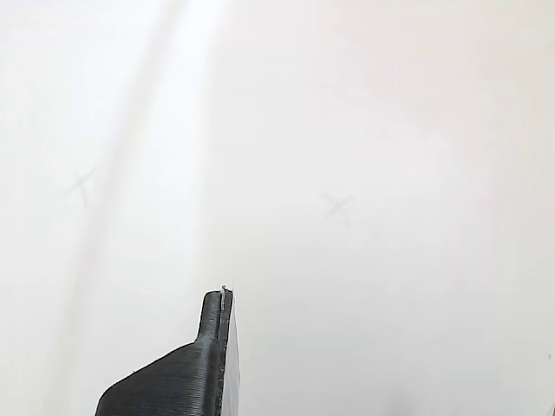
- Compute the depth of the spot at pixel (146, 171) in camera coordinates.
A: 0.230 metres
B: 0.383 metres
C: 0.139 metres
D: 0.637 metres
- A
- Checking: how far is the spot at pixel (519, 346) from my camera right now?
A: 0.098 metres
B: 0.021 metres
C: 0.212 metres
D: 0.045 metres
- C
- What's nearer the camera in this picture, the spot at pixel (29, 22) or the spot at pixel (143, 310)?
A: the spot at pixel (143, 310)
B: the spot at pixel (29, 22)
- A
